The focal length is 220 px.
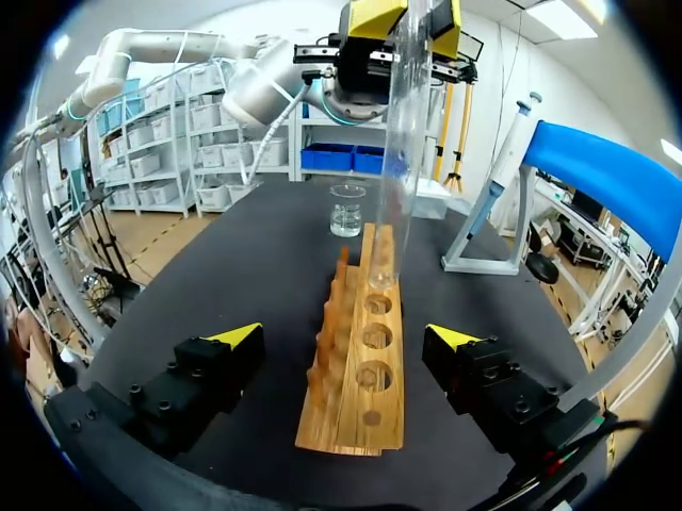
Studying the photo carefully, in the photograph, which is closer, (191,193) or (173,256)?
(173,256)

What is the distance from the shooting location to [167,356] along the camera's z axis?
17.5 centimetres

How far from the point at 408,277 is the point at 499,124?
98.32 inches

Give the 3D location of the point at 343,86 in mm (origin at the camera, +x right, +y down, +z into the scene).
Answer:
(-1, -138, 156)

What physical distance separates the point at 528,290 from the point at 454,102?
7.236 feet

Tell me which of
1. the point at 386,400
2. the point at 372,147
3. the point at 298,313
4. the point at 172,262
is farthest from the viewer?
the point at 372,147

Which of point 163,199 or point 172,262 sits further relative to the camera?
point 163,199

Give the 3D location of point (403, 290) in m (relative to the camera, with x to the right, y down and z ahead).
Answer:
(0.081, 0.058, 0.304)

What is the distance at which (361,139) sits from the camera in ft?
6.901

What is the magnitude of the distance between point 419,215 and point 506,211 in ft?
7.912

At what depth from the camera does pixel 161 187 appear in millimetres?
2054

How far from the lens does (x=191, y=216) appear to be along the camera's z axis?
2.158m

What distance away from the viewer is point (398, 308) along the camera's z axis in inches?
6.40

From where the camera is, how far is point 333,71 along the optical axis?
0.601 ft

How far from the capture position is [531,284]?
31.0 centimetres

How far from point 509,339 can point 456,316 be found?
87 mm

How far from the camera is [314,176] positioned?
2.093 m

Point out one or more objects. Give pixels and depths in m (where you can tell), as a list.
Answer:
- blue stand (607, 170)
- glass beaker (347, 210)
- tube (402, 148)
- rack (356, 373): 0.117 m
- pipette (508, 160): 0.207 m
